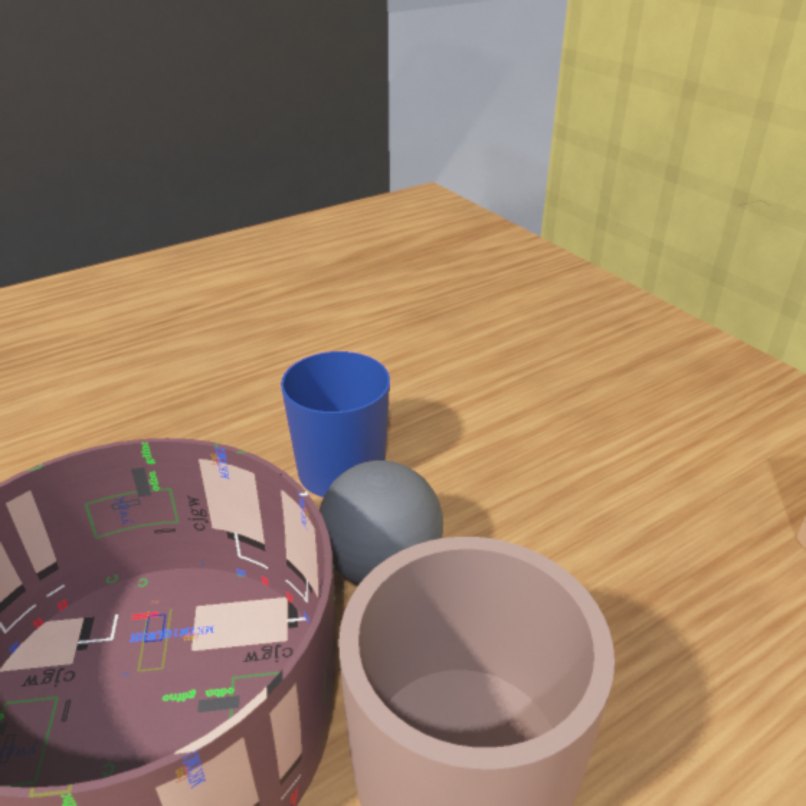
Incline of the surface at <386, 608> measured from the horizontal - 90°
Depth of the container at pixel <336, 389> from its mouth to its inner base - 4 cm
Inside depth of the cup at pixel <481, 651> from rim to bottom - 5 cm
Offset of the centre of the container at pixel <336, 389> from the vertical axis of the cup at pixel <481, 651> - 13 cm
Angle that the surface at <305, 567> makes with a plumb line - 3°
